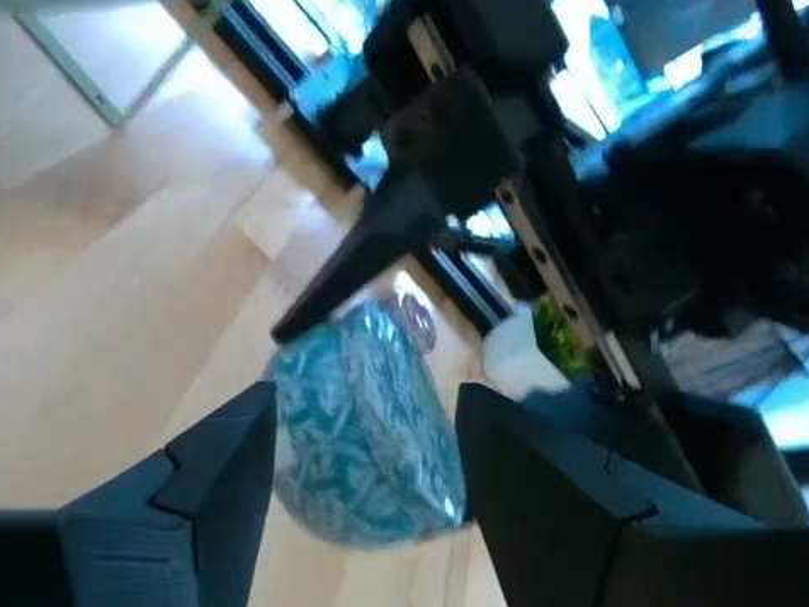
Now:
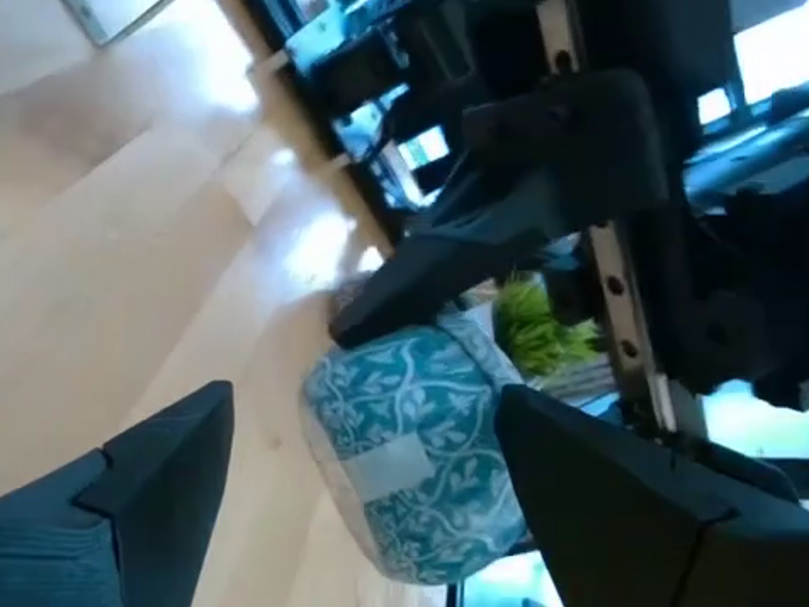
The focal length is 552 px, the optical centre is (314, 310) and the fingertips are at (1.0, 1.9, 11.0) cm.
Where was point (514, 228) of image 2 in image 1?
[407, 217]
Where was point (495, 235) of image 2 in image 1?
[394, 225]
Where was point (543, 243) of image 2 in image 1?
[441, 226]
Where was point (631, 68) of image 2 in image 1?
[467, 66]
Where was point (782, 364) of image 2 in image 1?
[693, 294]
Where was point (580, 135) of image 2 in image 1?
[447, 129]
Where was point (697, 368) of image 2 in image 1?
[627, 317]
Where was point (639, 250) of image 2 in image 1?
[549, 217]
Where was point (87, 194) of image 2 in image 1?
[110, 249]
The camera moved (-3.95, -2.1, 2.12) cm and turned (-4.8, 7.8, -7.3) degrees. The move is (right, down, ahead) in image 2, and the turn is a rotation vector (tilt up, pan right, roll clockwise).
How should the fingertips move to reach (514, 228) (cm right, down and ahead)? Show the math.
Match in image 1: (407, 217)
Lens distortion: small
Corrected for the turn = (407, 217) rotated by (4.8, -7.8, 7.3) degrees = (346, 178)
Parallax in x = 346 − 514 = -168 px
Pixels from centre = 346 − 314 = 32 px
Depth = (focal length × move right − pixels from centre × move ahead) / parallax = (552 × (-3.95) − 32 × 2.12) / (-168) = (-2180.4 − 67.84) / (-168) = -2248.24 / (-168) = 13.4 cm
Right of the camera = (x − centre x) × depth / focal length = (514 − 314) × 13.4 / 552 = 4.9 cm
Down from the camera = (y − centre y) × depth / focal length = (228 − 310) × 13.4 / 552 = -2.0 cm
Offset = (right, down, depth) − fingertips = (4.9, -2.0, 13.4) − (1.0, 1.9, 11.0) = (3.9, -3.9, 2.4) cm
Between the fingers? no
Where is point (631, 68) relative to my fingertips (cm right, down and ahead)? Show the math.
Match in image 1: (467, 66)
Lens distortion: small
Corrected for the turn = (467, 66) rotated by (4.8, -7.8, 7.3) degrees = (426, 35)
Parallax in x = 426 − 631 = -205 px
Pixels from centre = 426 − 314 = 112 px
Depth = (focal length × move right − pixels from centre × move ahead) / parallax = (552 × (-3.95) − 112 × 2.12) / (-205) = (-2180.4 − 237.44) / (-205) = -2417.84 / (-205) = 11.8 cm
Right of the camera = (x − centre x) × depth / focal length = (631 − 314) × 11.8 / 552 = 6.8 cm
Down from the camera = (y − centre y) × depth / focal length = (68 − 310) × 11.8 / 552 = -5.2 cm
Offset = (right, down, depth) − fingertips = (6.8, -5.2, 11.8) − (1.0, 1.9, 11.0) = (5.8, -7.1, 0.8) cm
Between the fingers? no
